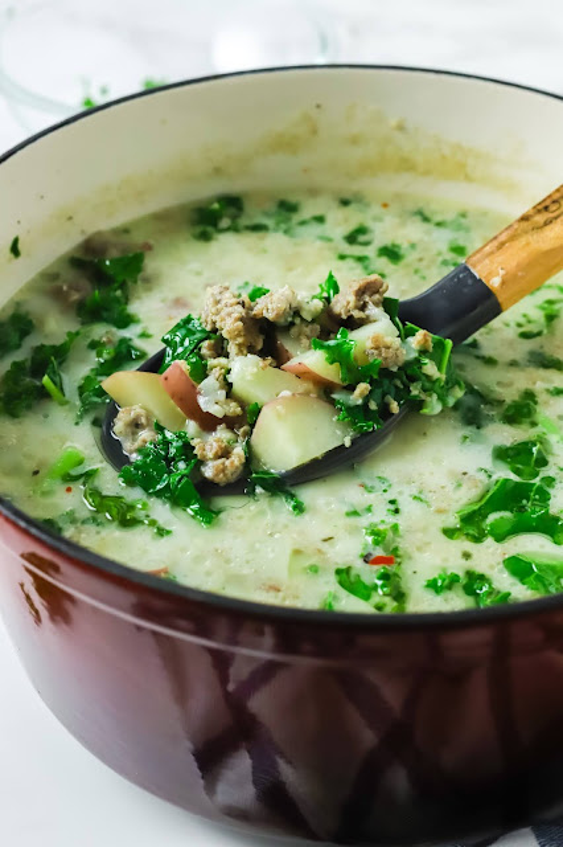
Quick one: depth of the red potato skin seen at x=187, y=396 (cm)? Answer: 52.7
Quick one: depth of the kale seen at x=169, y=474 (cm)? Answer: 51.3
Quick one: depth of the point at x=307, y=146 (cm)? Answer: 67.9
Quick one: depth of the crumbled sausage seen at x=231, y=320 (cm)? Answer: 52.5
